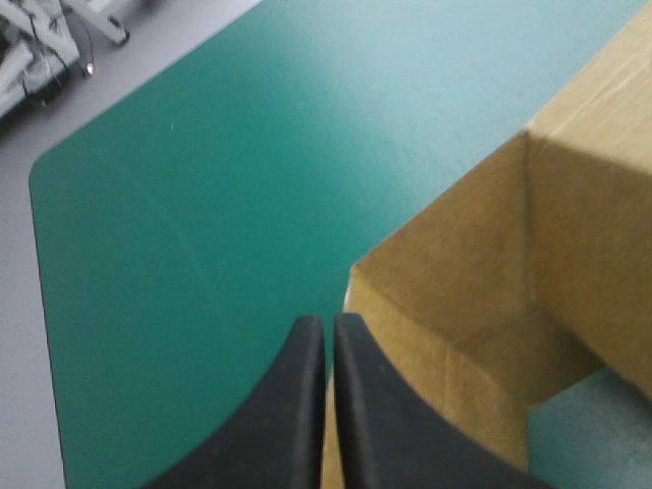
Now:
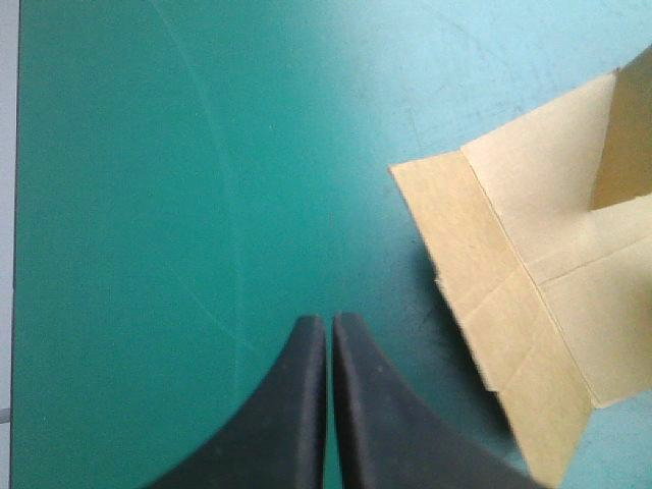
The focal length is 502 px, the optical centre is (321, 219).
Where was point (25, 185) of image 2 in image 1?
[60, 378]
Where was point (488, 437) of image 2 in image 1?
out of view
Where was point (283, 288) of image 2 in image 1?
hidden
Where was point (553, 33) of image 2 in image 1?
[471, 123]
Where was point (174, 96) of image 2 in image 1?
[167, 264]
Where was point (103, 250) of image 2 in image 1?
[132, 423]
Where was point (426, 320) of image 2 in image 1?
hidden
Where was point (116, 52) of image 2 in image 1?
[115, 238]
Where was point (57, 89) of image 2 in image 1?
[73, 283]
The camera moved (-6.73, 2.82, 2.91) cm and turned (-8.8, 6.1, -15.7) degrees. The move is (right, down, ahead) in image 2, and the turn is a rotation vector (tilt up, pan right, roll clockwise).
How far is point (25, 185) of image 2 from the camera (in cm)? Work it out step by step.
Match in image 1: (60, 378)
Lens distortion: small
Without the rotation = (60, 378) rotated by (8.8, -6.1, 15.7) degrees = (-29, 219)
Parallax in x = -29 - 25 = -54 px
Pixels from centre = -29 - 321 = -350 px
Depth = (focal length * move right - pixels from centre * move ahead) / parallax = (502 * (-6.73) - (-350) * 2.91) / (-54) = (-3378.46 - (-1018.5)) / (-54) = -2359.96 / (-54) = 43.7 cm
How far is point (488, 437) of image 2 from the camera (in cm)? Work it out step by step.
Match in image 1: out of view, so can't triangulate
Depth ≈ 31.2 cm
